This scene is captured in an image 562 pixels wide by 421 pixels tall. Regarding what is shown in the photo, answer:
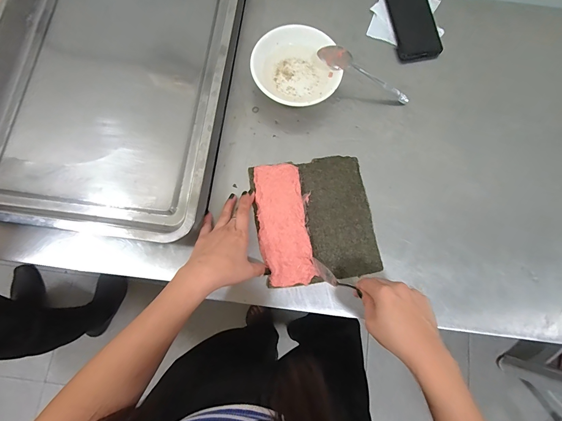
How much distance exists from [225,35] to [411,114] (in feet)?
1.125

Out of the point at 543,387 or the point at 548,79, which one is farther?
the point at 543,387

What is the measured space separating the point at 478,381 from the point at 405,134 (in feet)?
4.018

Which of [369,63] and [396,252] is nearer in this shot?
[396,252]

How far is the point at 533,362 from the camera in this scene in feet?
3.675

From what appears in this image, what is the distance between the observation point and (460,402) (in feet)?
0.968

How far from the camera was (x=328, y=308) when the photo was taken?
0.458 metres

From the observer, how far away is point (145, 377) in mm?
323

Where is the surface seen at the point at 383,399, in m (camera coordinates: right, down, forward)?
(0.377, 0.700, 1.135)

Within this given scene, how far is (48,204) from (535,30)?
881mm

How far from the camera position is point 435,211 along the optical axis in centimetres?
50.5

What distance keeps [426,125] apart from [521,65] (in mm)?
204

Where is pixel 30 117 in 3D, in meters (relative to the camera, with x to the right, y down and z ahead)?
(-0.422, -0.157, 0.517)

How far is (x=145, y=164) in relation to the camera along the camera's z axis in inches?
19.93

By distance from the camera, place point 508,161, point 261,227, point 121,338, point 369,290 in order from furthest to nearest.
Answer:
1. point 508,161
2. point 261,227
3. point 369,290
4. point 121,338

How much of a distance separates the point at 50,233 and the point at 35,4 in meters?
0.408

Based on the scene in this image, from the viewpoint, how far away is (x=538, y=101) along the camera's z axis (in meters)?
0.543

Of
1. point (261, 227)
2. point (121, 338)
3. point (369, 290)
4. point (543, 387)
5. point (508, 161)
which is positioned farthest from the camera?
point (543, 387)

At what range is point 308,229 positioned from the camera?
1.574ft

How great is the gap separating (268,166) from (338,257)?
18.0 cm

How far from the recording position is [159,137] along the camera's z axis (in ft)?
1.697

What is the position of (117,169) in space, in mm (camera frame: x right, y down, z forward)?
(-267, -66, 501)

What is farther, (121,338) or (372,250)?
(372,250)
